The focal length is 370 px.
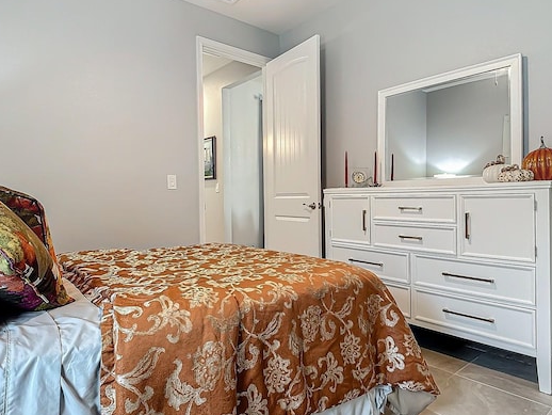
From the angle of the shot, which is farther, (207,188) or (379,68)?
(207,188)

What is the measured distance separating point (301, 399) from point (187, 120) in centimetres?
254

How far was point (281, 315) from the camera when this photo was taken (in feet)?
3.76

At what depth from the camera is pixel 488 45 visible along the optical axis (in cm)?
237

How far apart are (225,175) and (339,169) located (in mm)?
1680

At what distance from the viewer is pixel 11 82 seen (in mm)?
2312

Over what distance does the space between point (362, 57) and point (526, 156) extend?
1.53 m

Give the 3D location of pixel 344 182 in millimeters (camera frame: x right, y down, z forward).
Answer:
(603, -220, 3267)

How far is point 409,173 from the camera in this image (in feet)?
9.06

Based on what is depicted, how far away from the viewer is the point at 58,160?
98.8 inches

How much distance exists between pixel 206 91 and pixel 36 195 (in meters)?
2.90

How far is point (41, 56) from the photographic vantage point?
2.42 m

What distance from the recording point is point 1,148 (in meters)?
2.29

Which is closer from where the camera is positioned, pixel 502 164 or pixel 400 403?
pixel 400 403

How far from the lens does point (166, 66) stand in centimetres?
301

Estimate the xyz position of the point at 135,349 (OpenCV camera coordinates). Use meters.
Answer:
(-0.33, 0.34, 0.89)

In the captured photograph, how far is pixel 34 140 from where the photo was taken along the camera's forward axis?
2.41 meters

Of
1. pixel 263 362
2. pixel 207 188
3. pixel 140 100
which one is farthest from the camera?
pixel 207 188

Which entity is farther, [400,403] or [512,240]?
[512,240]

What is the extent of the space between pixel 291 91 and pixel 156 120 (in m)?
1.24

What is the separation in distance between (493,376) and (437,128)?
5.08 ft

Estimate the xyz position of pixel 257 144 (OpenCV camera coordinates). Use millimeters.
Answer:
(-236, -786, 4554)

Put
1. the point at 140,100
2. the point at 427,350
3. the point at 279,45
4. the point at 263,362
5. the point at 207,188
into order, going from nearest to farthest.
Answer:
the point at 263,362 → the point at 427,350 → the point at 140,100 → the point at 279,45 → the point at 207,188
